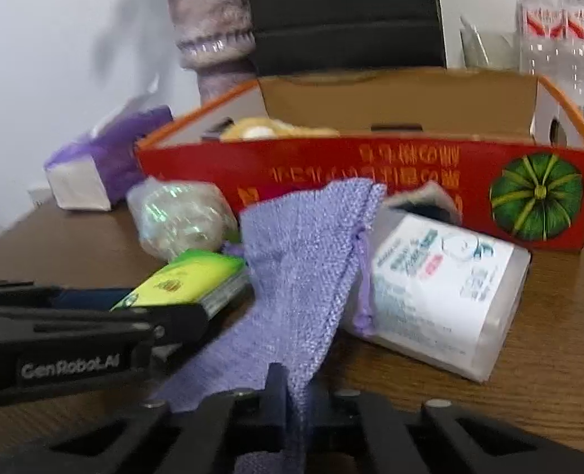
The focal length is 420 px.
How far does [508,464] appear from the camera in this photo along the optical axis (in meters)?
0.055

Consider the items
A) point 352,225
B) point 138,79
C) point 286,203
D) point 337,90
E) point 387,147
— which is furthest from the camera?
point 138,79

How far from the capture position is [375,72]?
1.390 feet

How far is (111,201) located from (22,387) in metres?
0.332

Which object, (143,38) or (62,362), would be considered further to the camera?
(143,38)

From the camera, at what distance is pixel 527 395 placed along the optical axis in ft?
0.487

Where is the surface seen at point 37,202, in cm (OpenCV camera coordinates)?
(-85.7, -13.4, 120.9)

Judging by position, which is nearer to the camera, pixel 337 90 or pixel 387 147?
pixel 387 147

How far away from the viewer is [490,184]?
0.221m

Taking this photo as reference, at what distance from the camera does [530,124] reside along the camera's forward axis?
1.259ft

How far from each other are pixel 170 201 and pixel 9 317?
15.8 centimetres

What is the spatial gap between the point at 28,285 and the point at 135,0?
0.732 metres

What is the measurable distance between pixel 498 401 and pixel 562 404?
0.100 feet

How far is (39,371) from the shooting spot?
0.100 meters

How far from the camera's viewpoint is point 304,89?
467 mm

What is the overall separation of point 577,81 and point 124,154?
0.591 m

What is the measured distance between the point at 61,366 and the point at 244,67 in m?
0.587

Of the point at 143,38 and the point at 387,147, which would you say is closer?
the point at 387,147

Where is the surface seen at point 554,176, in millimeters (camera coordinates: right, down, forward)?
(149, -38, 201)

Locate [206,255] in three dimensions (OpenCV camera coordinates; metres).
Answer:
(-0.049, 0.010, 0.235)

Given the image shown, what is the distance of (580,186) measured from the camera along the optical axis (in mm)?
196

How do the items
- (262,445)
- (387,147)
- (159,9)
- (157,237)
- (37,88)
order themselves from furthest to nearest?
(37,88) → (159,9) → (157,237) → (387,147) → (262,445)

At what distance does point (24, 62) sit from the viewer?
0.896 m
